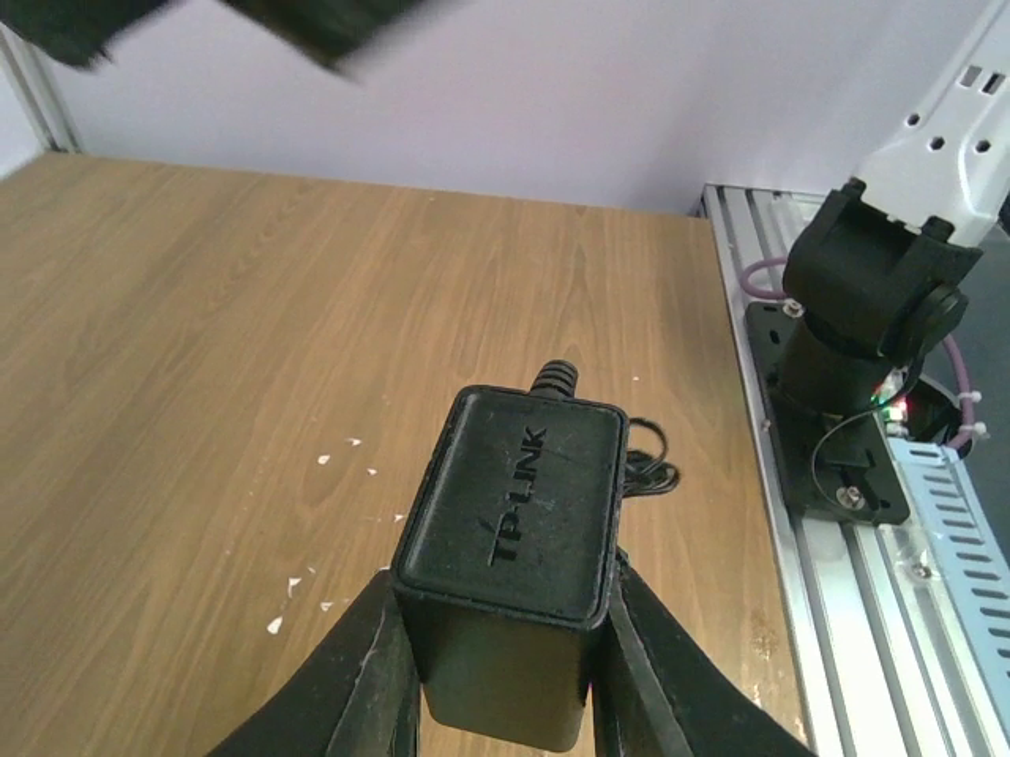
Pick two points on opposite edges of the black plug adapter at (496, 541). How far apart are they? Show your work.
Real size ≈ 2.6 cm
Endpoints: (409, 520), (615, 570)
Size in the image = sqrt((615 - 409)^2 + (570 - 520)^2) = 212 px
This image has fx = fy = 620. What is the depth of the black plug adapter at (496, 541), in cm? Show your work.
Depth = focal length * real size / size in the image = 620 * 2.6 / 212 = 7.6 cm
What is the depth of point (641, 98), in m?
0.593
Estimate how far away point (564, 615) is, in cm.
6.8
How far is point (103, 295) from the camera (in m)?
0.489
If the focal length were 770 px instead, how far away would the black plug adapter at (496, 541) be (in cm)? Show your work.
Depth = focal length * real size / size in the image = 770 * 2.6 / 212 = 9.4 cm
